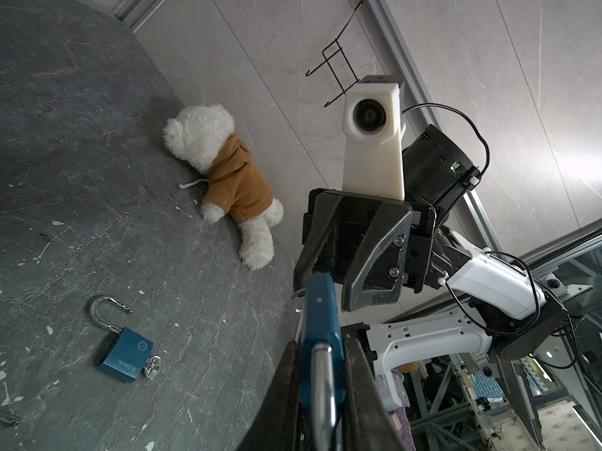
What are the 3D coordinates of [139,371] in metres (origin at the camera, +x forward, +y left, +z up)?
(0.271, 0.156, -0.134)

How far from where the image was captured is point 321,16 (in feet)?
1.79

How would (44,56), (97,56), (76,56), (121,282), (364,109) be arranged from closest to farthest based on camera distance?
1. (364,109)
2. (121,282)
3. (44,56)
4. (76,56)
5. (97,56)

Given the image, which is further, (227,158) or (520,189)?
(520,189)

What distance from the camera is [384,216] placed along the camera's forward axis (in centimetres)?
15.7

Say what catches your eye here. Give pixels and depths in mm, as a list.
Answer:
- blue padlock [318,313]: 86 mm

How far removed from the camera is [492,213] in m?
0.62

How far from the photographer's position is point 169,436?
0.28 m

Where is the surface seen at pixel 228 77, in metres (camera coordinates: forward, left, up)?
(0.626, 0.175, 0.342)

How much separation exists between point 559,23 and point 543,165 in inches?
11.11

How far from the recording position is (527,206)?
1.970 feet

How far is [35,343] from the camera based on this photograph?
232mm

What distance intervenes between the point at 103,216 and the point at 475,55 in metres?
0.73

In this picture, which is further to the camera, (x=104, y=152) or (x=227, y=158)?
(x=227, y=158)

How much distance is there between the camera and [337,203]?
17.6 cm

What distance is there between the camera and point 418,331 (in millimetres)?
414

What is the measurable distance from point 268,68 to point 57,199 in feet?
1.59

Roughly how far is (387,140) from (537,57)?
2.100 ft
